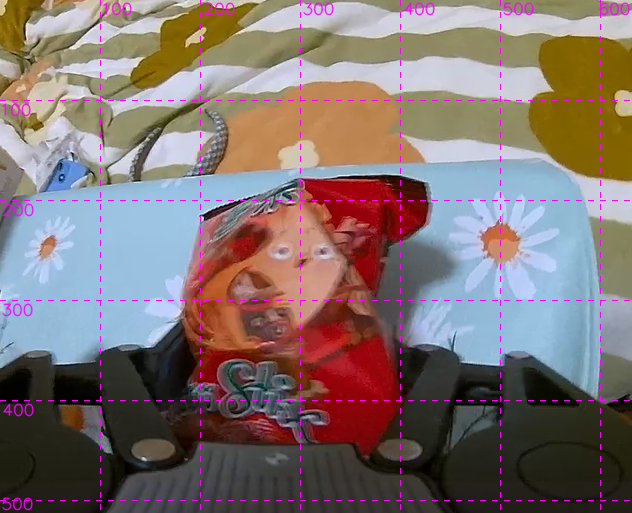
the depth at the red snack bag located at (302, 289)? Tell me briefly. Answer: I'd estimate 10.7 cm.
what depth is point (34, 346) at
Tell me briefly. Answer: Looks like 21.9 cm.
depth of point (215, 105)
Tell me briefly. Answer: About 55.2 cm.
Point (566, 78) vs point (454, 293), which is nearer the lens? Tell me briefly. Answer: Point (454, 293) sits closer.
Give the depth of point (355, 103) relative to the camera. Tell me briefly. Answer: I'd say 48.8 cm.
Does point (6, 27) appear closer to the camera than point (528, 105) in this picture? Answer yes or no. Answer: no
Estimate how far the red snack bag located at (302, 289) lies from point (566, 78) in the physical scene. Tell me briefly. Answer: 49.4 cm or so.
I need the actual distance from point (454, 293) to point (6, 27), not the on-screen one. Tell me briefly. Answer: About 128.5 cm, straight-line.
